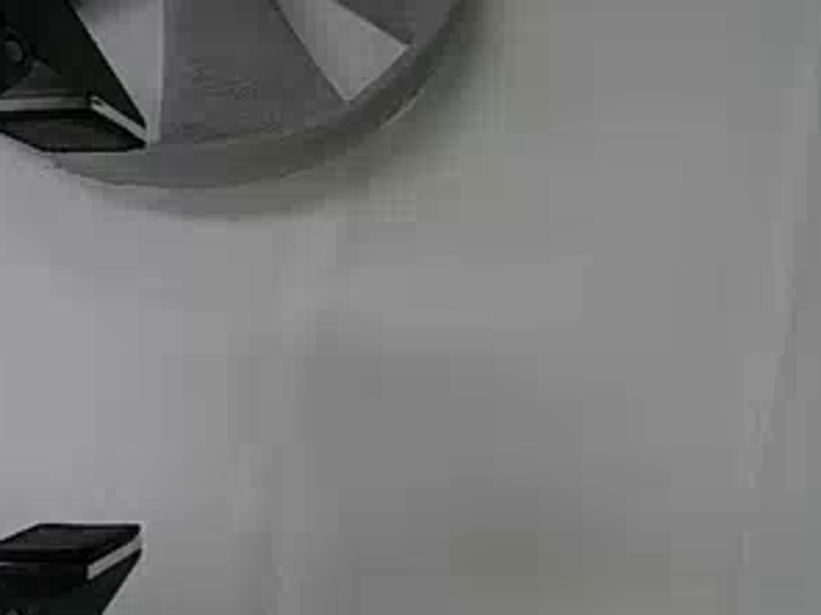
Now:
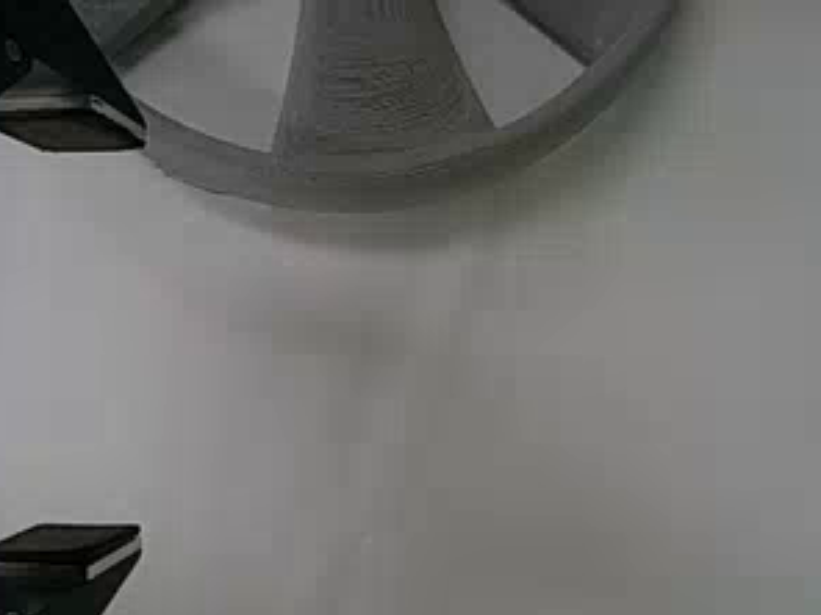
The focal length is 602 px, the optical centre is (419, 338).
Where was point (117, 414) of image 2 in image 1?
[52, 391]
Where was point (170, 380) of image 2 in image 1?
[96, 354]
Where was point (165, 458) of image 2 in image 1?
[103, 423]
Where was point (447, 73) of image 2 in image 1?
[296, 63]
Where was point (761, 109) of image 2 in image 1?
[551, 68]
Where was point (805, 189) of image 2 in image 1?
[594, 127]
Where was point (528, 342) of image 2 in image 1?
[399, 275]
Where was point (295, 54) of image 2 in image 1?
[163, 59]
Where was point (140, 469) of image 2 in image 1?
[81, 436]
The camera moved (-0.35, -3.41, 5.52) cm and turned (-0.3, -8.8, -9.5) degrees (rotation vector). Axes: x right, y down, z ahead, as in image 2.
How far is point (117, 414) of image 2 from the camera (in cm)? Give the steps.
Same point in image 1: (52, 391)
Lens distortion: small
Without the rotation = (52, 391) rotated by (0.3, 8.8, 9.5) degrees = (165, 335)
Parallax in y = 335 − 414 = -79 px
Pixels from centre = 335 − 338 = -3 px
Depth = (focal length × move down − pixels from centre × move ahead) / parallax = (602 × (-3.41) − (-3) × 5.52) / (-79) = (-2052.82 − (-16.56)) / (-79) = -2036.26 / (-79) = 25.8 cm
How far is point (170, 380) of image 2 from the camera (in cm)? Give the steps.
Same point in image 1: (96, 354)
Lens distortion: small
Without the rotation = (96, 354) rotated by (0.3, 8.8, 9.5) degrees = (208, 307)
Parallax in y = 307 − 380 = -73 px
Pixels from centre = 307 − 338 = -31 px
Depth = (focal length × move down − pixels from centre × move ahead) / parallax = (602 × (-3.41) − (-31) × 5.52) / (-73) = (-2052.82 − (-171.12)) / (-73) = -1881.7 / (-73) = 25.8 cm
